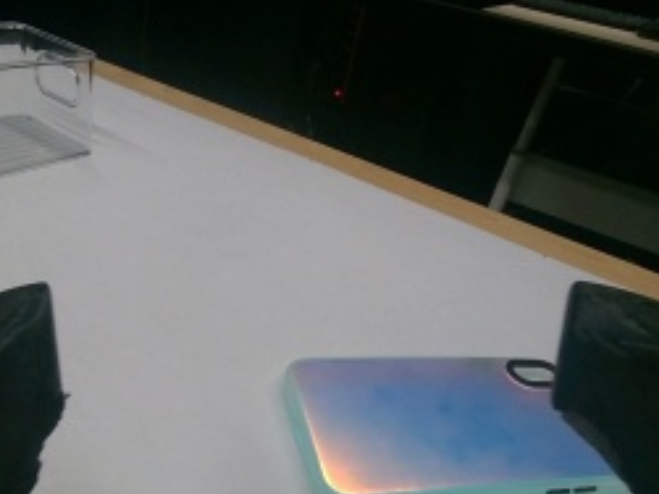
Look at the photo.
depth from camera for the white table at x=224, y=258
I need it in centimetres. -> about 33.1 centimetres
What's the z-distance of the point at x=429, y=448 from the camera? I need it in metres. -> about 0.228 metres
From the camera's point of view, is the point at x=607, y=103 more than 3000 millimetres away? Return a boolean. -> false
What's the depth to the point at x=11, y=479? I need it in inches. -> about 2.8 inches
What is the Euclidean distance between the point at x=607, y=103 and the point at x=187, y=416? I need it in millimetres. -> about 1683 millimetres
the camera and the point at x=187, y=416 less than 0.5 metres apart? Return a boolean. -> true
